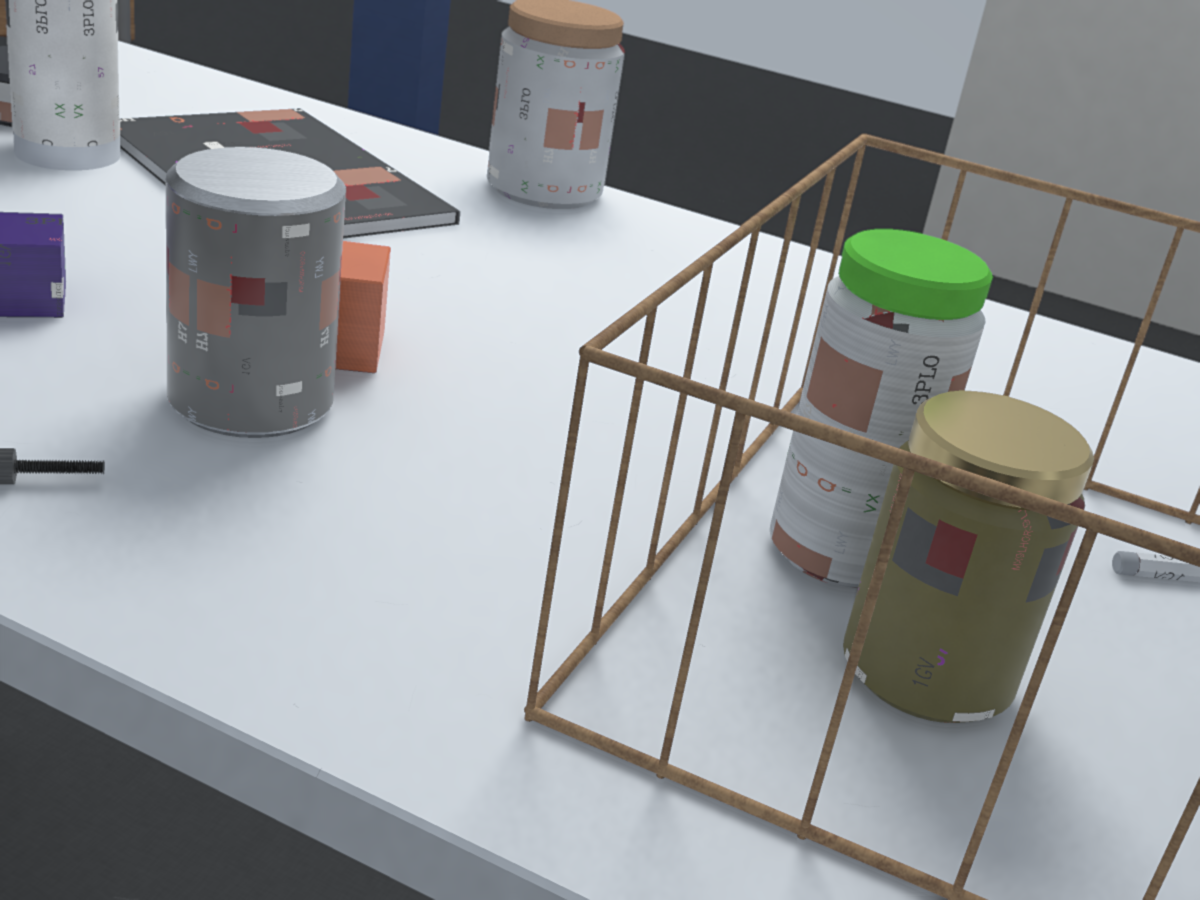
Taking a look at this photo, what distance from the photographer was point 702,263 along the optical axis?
0.481 m

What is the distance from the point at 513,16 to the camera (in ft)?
2.909

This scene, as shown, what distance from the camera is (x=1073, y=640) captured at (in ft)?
1.856

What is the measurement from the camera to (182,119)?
0.949 meters

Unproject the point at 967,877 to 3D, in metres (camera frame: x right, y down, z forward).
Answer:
(0.112, 0.130, 0.423)

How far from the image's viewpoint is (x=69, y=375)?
63.6cm

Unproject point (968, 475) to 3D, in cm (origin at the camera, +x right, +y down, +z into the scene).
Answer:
(9.8, 0.7, 37.1)

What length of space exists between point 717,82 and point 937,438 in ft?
15.443

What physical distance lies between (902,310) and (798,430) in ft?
0.482

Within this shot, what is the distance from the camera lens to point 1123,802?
48.2cm

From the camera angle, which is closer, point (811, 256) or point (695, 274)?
point (695, 274)

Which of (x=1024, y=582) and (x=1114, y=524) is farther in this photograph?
(x=1024, y=582)

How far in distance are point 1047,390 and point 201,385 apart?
46.4 centimetres

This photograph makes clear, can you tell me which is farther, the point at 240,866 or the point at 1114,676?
the point at 240,866

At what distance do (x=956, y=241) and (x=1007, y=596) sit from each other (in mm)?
3272

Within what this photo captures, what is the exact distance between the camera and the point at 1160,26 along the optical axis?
319.6cm

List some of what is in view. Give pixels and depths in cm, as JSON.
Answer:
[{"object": "jar", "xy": [969, 559], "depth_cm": 46.6}]

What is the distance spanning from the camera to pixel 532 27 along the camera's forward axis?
875 millimetres
